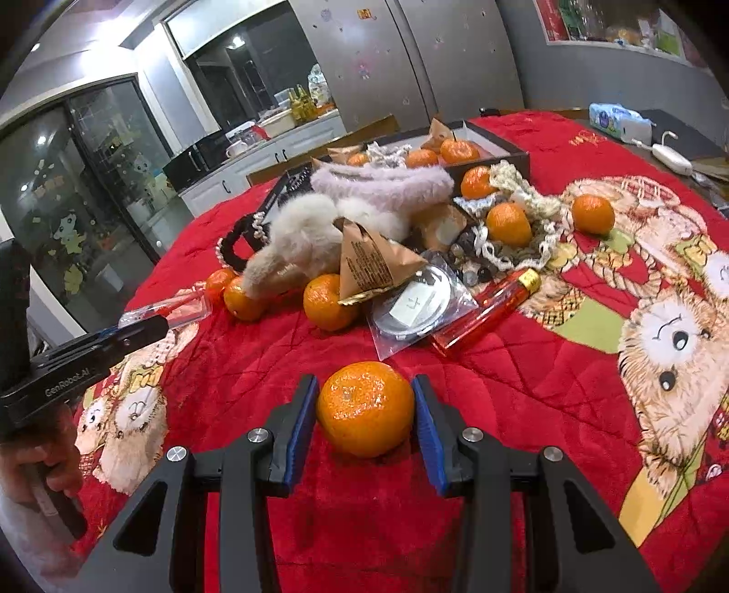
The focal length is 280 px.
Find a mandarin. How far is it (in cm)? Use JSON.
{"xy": [365, 404], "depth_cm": 9.8}
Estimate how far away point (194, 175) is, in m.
1.55
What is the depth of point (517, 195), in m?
0.17
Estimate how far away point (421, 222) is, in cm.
18.9
